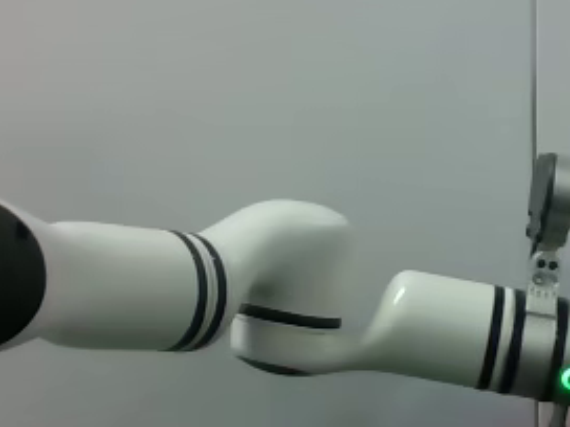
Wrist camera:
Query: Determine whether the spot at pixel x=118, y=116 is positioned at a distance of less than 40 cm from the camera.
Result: no
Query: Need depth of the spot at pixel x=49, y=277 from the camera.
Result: about 54.5 cm
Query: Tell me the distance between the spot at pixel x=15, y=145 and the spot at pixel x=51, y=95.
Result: about 3.9 cm
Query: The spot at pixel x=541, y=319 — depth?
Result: about 64.9 cm
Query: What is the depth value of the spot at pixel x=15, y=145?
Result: about 85.1 cm
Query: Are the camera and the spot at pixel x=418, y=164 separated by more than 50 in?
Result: no
